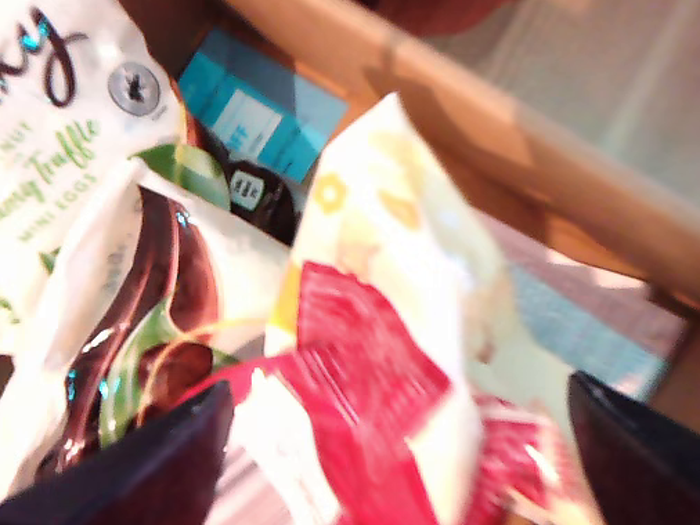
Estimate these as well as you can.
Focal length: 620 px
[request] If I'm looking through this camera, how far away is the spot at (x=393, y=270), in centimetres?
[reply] That's 13.7 cm.
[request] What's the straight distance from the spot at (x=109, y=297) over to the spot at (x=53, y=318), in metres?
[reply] About 0.016 m apart.
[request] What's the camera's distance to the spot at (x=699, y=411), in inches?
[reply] It's 5.7 in away.
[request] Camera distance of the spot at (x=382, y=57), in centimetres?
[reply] It's 16.2 cm away.
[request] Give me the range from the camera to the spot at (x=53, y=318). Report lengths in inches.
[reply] Maybe 7.0 in.
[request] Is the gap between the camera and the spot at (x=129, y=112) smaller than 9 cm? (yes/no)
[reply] No.
